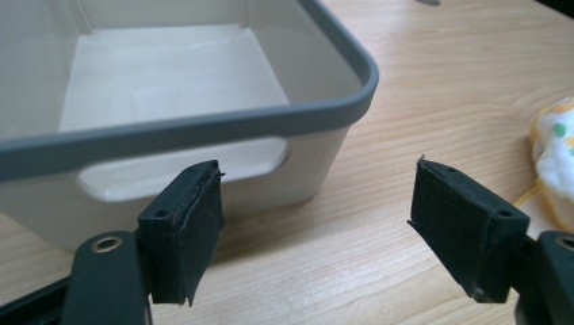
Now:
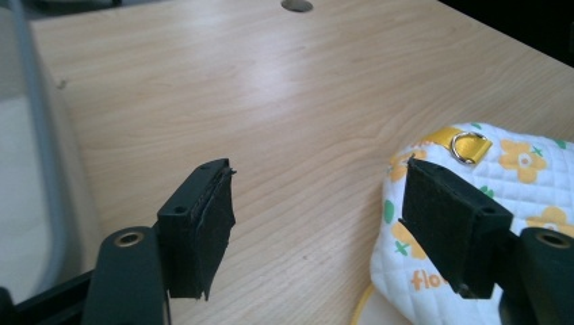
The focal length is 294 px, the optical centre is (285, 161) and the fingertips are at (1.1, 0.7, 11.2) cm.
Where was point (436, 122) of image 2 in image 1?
[569, 106]
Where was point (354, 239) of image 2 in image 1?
[500, 170]
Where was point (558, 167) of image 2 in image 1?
out of view
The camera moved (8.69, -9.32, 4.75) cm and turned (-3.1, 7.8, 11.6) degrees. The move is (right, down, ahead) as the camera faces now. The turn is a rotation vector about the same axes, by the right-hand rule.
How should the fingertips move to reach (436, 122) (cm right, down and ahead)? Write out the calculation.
Same point in image 1: (569, 106)
Lens distortion: small
Corrected for the turn = (569, 106) rotated by (3.1, -7.8, -11.6) degrees = (488, 49)
Shift in y = 49 − 122 = -73 px
Pixels from centre = 49 − 161 = -112 px
Depth = (focal length × move down − pixels from centre × move ahead) ÷ shift = (294 × (-9.32) − (-112) × 4.75) ÷ (-73) = (-2740.08 − (-532)) ÷ (-73) = -2208.08 ÷ (-73) = 30.2 cm
Right of the camera ≈ 15.6 cm
Down from the camera ≈ -4.1 cm
From the fingertips = (right, down, depth) − fingertips = (15.6, -4.1, 30.2) − (1.1, 0.7, 11.2) = (14.5, -4.8, 19.0) cm
Is that point where the fingertips would close? no
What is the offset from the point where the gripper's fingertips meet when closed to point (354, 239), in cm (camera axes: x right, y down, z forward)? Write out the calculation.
Same point in image 1: (500, 170)
Lens distortion: small
Corrected for the turn = (500, 170) rotated by (3.1, -7.8, -11.6) degrees = (441, 118)
Shift in y = 118 − 239 = -121 px
Pixels from centre = 118 − 161 = -43 px
Depth = (focal length × move down − pixels from centre × move ahead) ÷ shift = (294 × (-9.32) − (-43) × 4.75) ÷ (-121) = (-2740.08 − (-204.25)) ÷ (-121) = -2535.83 ÷ (-121) = 21.0 cm
Right of the camera = (x − centre x) × depth ÷ focal length = (354 − 285) × 21.0 ÷ 294 = 4.9 cm
Down from the camera = (y − centre y) × depth ÷ focal length = (239 − 161) × 21.0 ÷ 294 = 5.6 cm
From the fingertips = (right, down, depth) − fingertips = (4.9, 5.6, 21.0) − (1.1, 0.7, 11.2) = (3.8, 4.9, 9.8) cm
Is that point where the fingertips would close? no
